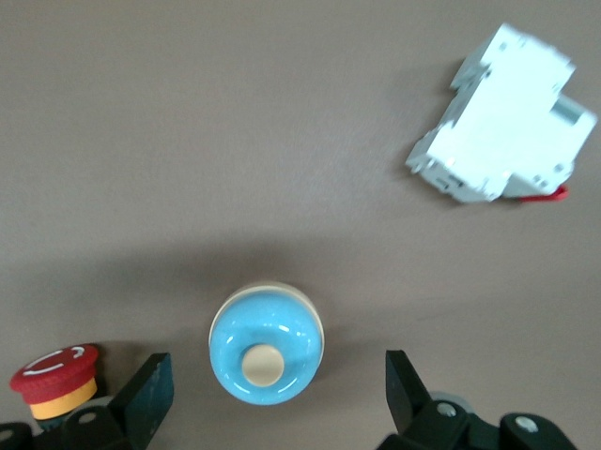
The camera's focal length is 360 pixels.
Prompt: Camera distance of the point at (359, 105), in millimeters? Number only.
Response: 206

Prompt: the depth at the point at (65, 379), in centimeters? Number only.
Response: 17.4

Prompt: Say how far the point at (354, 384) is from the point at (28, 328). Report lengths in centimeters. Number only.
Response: 18.8

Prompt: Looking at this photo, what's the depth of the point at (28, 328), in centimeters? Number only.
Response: 20.2

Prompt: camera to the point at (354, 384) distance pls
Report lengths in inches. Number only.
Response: 8.3

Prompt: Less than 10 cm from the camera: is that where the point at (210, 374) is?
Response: No

